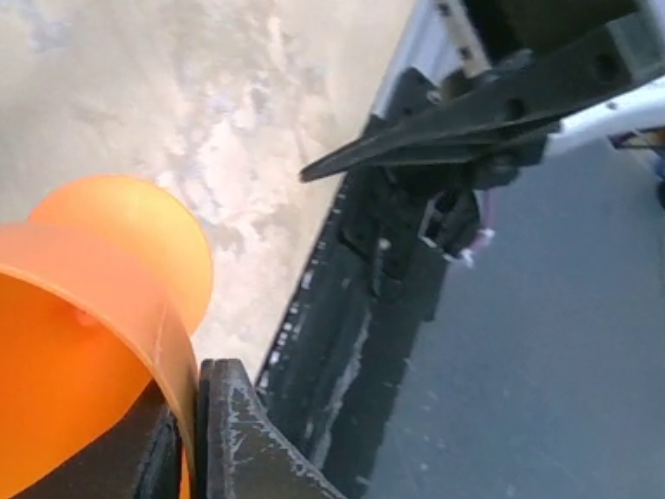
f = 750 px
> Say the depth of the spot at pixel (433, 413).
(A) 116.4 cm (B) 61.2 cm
(B) 61.2 cm
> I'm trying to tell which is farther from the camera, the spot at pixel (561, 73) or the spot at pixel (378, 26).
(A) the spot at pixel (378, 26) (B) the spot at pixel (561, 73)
(A) the spot at pixel (378, 26)
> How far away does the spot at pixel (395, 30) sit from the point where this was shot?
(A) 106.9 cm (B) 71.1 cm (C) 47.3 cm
(B) 71.1 cm
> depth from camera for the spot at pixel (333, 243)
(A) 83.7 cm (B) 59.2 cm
(B) 59.2 cm
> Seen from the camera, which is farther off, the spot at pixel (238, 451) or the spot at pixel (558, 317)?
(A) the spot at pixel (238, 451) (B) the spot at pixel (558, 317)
(B) the spot at pixel (558, 317)
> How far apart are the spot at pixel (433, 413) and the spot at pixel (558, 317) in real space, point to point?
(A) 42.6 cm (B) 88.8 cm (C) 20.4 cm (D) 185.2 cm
(C) 20.4 cm
